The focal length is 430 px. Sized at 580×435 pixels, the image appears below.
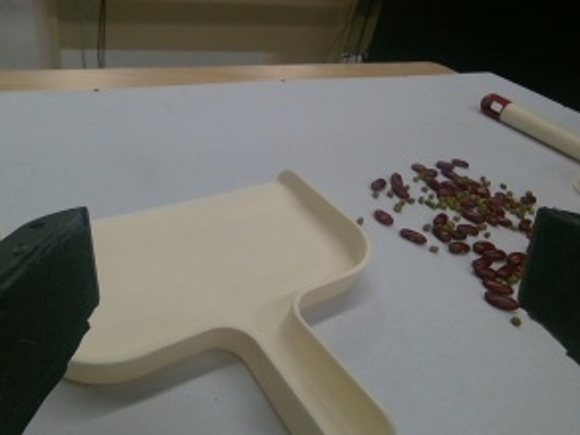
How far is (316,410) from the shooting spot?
17.3 centimetres

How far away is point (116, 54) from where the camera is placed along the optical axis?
1415mm

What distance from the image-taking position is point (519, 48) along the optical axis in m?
1.08

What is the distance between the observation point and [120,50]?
1.41m

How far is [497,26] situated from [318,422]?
1235 millimetres

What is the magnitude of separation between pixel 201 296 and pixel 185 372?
0.04 m

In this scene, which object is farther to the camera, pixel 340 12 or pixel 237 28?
pixel 340 12

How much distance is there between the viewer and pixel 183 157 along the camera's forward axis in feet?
1.01

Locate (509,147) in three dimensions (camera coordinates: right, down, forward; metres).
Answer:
(0.223, -0.071, 0.454)

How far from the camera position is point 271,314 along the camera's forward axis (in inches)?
8.11

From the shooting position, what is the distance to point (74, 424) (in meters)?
0.15

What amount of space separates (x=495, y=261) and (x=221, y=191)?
182mm

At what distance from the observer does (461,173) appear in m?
0.38

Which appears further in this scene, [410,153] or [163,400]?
[410,153]

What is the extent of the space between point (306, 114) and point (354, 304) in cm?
24.1

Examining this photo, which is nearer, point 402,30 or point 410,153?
point 410,153

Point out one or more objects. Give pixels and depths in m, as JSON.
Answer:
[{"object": "dustpan", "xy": [233, 265], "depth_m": 0.227}]

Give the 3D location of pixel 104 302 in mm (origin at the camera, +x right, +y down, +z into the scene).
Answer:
(-83, 38, 188)
